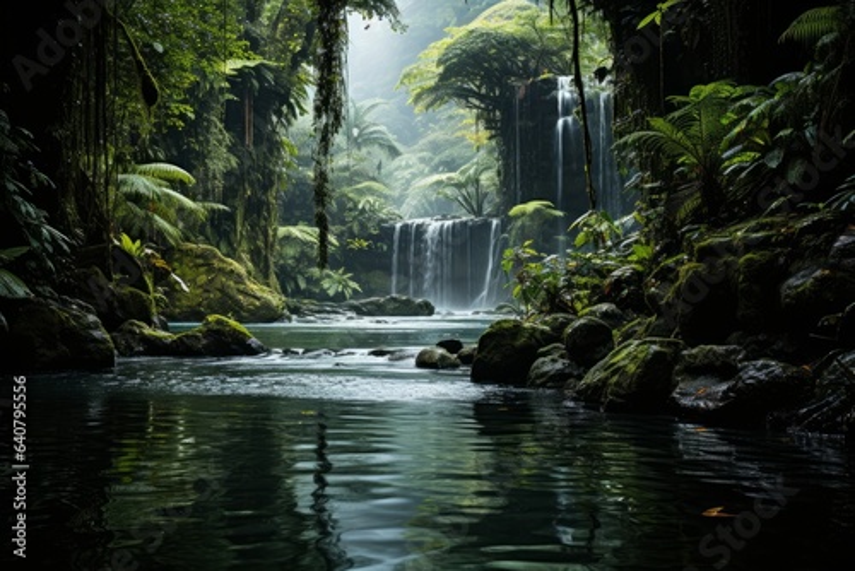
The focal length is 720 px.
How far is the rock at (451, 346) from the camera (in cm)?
1014.1
